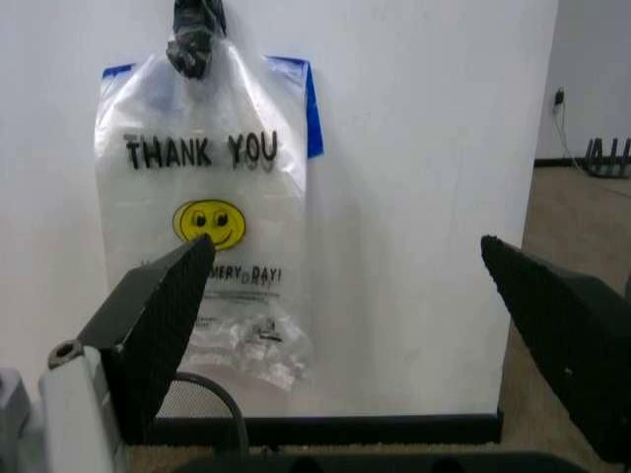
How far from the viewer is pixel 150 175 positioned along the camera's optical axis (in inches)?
18.87

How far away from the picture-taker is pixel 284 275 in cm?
45.2

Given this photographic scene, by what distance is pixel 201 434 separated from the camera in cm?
65.0

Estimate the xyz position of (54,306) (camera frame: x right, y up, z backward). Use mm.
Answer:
(-480, -98, -592)

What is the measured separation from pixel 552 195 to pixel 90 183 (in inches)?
94.56

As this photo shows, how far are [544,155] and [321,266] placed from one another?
2.70 m

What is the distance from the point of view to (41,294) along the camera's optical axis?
58.5cm

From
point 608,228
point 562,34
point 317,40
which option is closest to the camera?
point 317,40

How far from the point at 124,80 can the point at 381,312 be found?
1.618 feet

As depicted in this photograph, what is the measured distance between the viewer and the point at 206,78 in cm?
44.0

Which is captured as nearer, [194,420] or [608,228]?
[194,420]

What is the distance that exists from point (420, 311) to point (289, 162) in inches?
12.65

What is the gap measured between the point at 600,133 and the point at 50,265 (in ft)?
10.89

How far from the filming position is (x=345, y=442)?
63.9cm

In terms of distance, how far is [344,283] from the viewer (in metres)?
0.56

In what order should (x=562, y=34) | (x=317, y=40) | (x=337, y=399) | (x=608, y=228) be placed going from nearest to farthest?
(x=317, y=40)
(x=337, y=399)
(x=608, y=228)
(x=562, y=34)

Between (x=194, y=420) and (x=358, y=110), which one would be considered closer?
(x=358, y=110)

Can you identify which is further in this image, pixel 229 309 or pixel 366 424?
pixel 366 424

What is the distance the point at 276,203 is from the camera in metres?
0.44

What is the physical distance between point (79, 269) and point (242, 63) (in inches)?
16.25

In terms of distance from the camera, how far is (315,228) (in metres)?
0.54

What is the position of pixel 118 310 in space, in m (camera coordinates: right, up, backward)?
(-0.048, -0.014, -0.079)

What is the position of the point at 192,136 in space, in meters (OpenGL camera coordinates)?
(-0.173, 0.109, -0.464)
